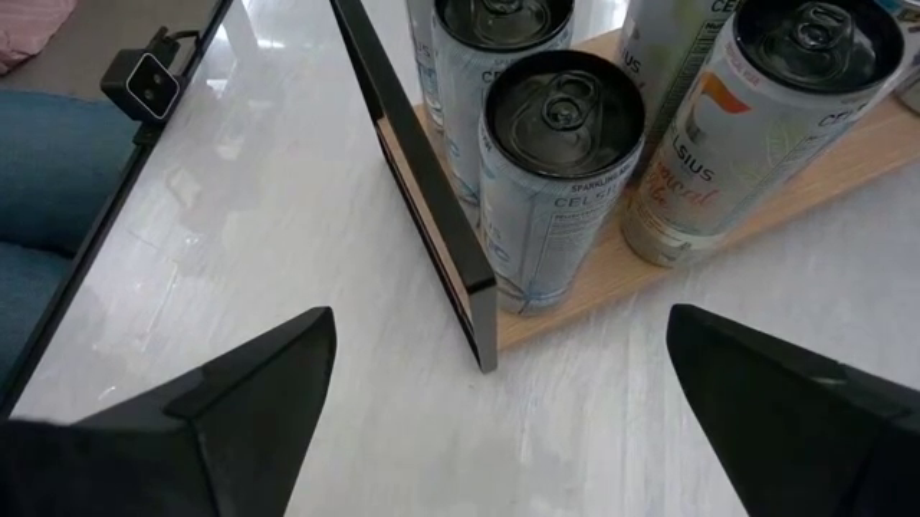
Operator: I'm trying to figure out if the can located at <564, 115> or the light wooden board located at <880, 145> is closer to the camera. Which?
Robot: That would be the can.
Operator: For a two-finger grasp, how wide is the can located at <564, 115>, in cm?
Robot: 5.1 centimetres wide.
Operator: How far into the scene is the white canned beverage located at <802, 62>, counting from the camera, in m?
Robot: It's about 0.162 metres away.
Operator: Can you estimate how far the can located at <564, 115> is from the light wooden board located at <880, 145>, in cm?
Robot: Looks like 32.8 centimetres.
